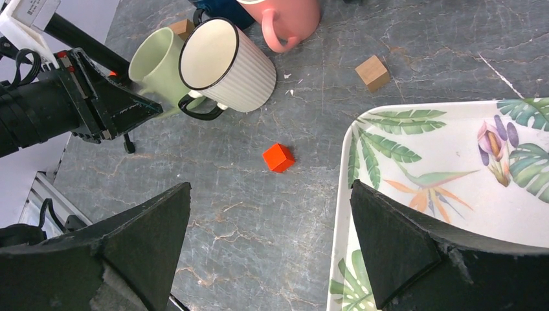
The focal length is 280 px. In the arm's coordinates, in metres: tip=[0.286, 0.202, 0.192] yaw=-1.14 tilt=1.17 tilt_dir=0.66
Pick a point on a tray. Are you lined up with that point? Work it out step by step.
Tray: pixel (452, 157)
Going straight down, the gripper lands at: (351, 204)
Gap right in the picture: about 0.100 m
Gap up in the picture: about 0.041 m
Picture right, in the arm's axes = (cos(yaw), sin(yaw)) = (cos(-1.14), sin(-1.14)) = (0.418, -0.909)
Picture up, in the arm's axes = (-sin(yaw), cos(yaw)) = (0.909, 0.418)
Move = gap right * picture right + gap up * picture up = 0.100 * (0.418, -0.909) + 0.041 * (0.909, 0.418) = (0.079, -0.074) m
Target = tip + move = (0.286, 0.202) + (0.079, -0.074) = (0.365, 0.128) m
Length of the move = sqrt(0.079^2 + (-0.074)^2) = 0.108 m
Lined up (within 0.02 m)? 0.108 >= 0.02, so no
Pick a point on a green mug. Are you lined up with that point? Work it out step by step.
Green mug: pixel (151, 76)
Going straight down, the gripper lands at: (351, 204)
Gap right in the picture: about -0.212 m
Gap up in the picture: about 0.160 m
Picture right, in the arm's axes = (cos(yaw), sin(yaw)) = (cos(-1.14), sin(-1.14)) = (0.418, -0.909)
Picture up, in the arm's axes = (-sin(yaw), cos(yaw)) = (0.909, 0.418)
Move = gap right * picture right + gap up * picture up = -0.212 * (0.418, -0.909) + 0.160 * (0.909, 0.418) = (0.057, 0.260) m
Target = tip + move = (0.286, 0.202) + (0.057, 0.260) = (0.343, 0.462) m
Length of the move = sqrt(0.057^2 + 0.260^2) = 0.266 m
Lined up (within 0.02 m)? 0.266 >= 0.02, so no
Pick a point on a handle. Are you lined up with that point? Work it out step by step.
Handle: pixel (279, 48)
Going straight down, the gripper lands at: (351, 204)
Gap right in the picture: about -0.050 m
Gap up in the picture: about 0.167 m
Picture right, in the arm's axes = (cos(yaw), sin(yaw)) = (cos(-1.14), sin(-1.14)) = (0.418, -0.909)
Picture up, in the arm's axes = (-sin(yaw), cos(yaw)) = (0.909, 0.418)
Move = gap right * picture right + gap up * picture up = -0.050 * (0.418, -0.909) + 0.167 * (0.909, 0.418) = (0.131, 0.115) m
Target = tip + move = (0.286, 0.202) + (0.131, 0.115) = (0.417, 0.317) m
Length of the move = sqrt(0.131^2 + 0.115^2) = 0.174 m
Lined up (within 0.02 m)? 0.174 >= 0.02, so no
